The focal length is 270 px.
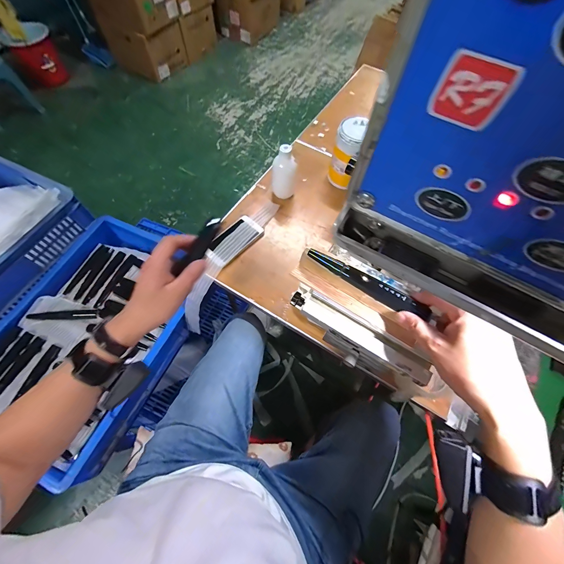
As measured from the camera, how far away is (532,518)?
22.7cm

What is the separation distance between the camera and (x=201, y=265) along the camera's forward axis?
0.40 m

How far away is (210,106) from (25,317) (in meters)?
1.94

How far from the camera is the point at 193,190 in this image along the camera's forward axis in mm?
1674

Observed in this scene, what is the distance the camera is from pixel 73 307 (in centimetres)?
71.2

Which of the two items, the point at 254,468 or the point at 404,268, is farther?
the point at 254,468

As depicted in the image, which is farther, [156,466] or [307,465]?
[307,465]

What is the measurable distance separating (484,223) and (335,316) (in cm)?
28.5

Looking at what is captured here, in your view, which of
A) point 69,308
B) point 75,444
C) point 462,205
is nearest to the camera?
point 462,205

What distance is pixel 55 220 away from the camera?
0.72m

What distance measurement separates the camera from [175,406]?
557 mm

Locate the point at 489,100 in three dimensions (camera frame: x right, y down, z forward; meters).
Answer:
(0.064, -0.056, 0.083)

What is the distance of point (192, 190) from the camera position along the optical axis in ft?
5.51

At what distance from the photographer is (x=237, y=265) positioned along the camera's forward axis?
0.66 m

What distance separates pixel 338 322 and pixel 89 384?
1.133 ft

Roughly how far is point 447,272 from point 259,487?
0.47m

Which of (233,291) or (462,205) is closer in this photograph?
(462,205)

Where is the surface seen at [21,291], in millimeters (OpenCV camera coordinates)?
(-697, 26, 712)

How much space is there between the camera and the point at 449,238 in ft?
0.44

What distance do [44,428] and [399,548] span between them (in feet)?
3.91

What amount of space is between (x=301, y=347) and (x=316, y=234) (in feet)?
2.19

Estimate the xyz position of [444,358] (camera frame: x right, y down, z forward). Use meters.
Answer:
(0.174, 0.082, 0.284)

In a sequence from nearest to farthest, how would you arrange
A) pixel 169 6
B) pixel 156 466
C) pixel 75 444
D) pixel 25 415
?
pixel 25 415 < pixel 156 466 < pixel 75 444 < pixel 169 6
